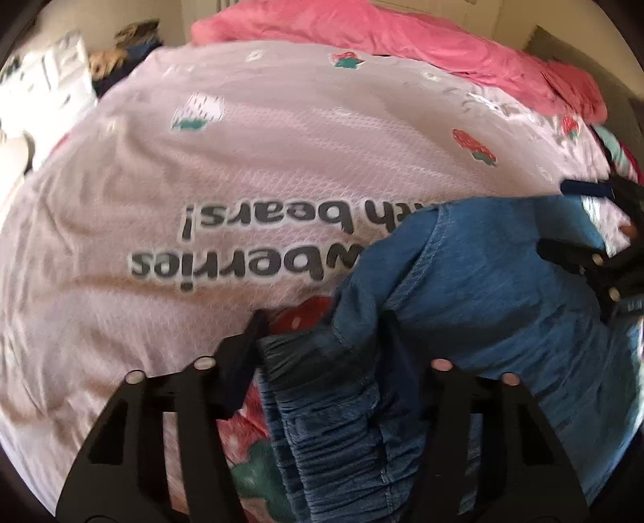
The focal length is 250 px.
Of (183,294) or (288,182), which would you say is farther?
(288,182)

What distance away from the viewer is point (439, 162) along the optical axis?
191mm

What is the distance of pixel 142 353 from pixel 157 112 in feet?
0.853

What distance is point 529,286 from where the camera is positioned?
0.116 meters

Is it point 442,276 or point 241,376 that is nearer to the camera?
point 241,376

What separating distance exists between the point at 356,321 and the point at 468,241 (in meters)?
0.082

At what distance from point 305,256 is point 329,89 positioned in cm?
22.6

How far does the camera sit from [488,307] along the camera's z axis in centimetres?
11.0

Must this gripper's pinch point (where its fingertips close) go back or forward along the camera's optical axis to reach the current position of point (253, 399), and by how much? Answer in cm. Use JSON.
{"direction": "back", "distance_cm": 3.4}

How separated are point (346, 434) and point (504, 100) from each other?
620 mm

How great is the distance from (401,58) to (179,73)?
1.314 ft

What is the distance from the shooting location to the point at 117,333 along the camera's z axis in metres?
0.099

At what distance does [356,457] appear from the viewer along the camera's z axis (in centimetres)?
7.6

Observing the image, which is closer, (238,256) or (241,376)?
(241,376)

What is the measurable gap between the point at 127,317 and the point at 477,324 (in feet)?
0.621

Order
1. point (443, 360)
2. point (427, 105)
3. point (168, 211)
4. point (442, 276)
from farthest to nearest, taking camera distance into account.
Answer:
point (427, 105)
point (168, 211)
point (442, 276)
point (443, 360)

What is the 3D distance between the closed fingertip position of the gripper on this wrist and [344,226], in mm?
56

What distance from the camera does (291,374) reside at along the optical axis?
0.087 meters

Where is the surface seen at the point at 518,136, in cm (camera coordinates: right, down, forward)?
(33.6, -20.6, 28.4)

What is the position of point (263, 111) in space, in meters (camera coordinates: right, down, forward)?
(-0.055, -0.137, 0.201)

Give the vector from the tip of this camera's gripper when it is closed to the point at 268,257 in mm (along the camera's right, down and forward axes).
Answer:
(-28, -34, 1)

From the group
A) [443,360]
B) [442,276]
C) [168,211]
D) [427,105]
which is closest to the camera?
[443,360]

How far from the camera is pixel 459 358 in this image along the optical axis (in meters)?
0.098

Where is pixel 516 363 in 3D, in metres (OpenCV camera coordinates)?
(0.105, 0.058, 0.093)

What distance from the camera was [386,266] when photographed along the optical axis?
113 mm

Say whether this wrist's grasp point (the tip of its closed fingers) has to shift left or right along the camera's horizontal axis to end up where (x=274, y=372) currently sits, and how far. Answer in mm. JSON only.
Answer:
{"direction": "left", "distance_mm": 18}

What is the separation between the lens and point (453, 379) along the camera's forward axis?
6.4 centimetres
